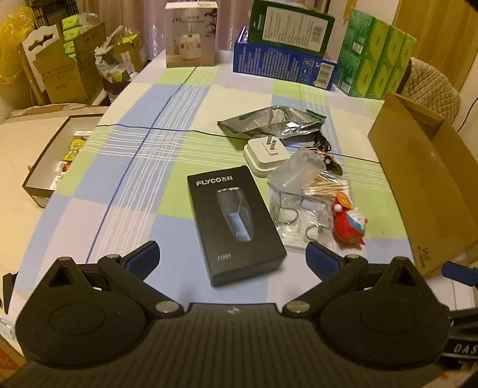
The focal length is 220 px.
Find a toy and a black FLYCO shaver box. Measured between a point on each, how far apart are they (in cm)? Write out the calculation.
Toy: at (349, 221), depth: about 25.2 cm
Black FLYCO shaver box: at (243, 245), depth: about 21.8 cm
Difference across the image: about 13.7 cm
Depth difference = 25.2 - 21.8 = 3.4 cm
Distance = sqrt(difference across the image^2 + depth difference^2) = sqrt(13.7^2 + 3.4^2) = 14.1 cm
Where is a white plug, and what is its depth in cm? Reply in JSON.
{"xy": [264, 154], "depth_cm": 33.0}
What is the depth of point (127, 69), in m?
0.903
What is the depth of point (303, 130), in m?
0.383
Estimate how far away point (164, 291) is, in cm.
22.1
